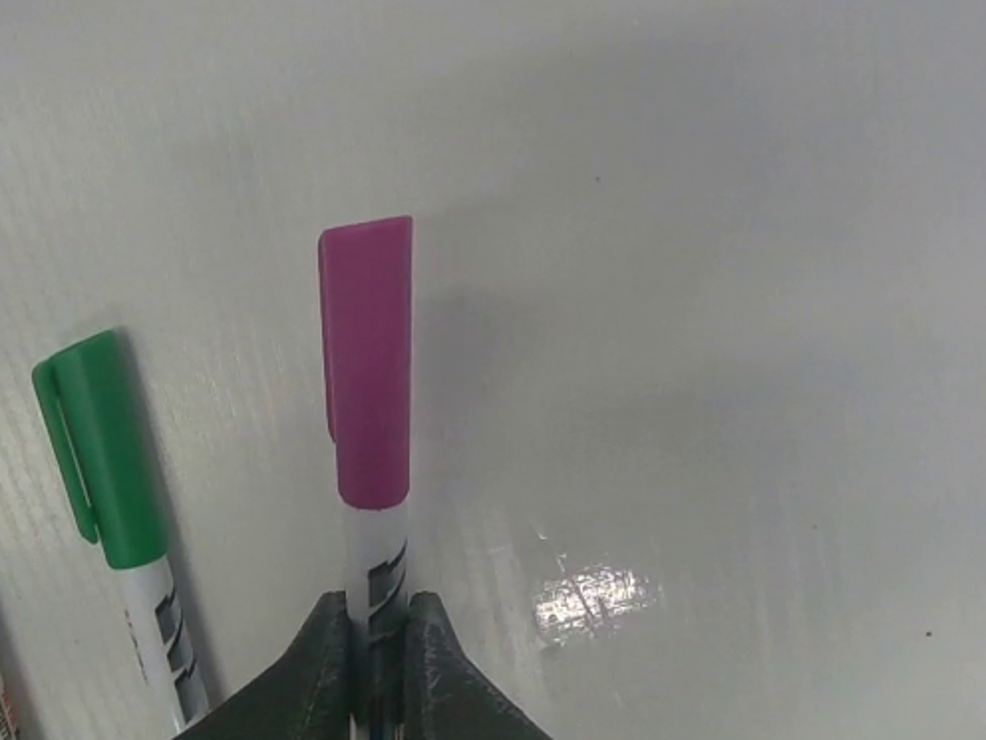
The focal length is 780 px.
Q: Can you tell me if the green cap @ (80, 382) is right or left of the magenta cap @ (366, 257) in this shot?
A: Left
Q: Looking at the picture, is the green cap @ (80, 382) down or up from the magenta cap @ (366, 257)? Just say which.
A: Down
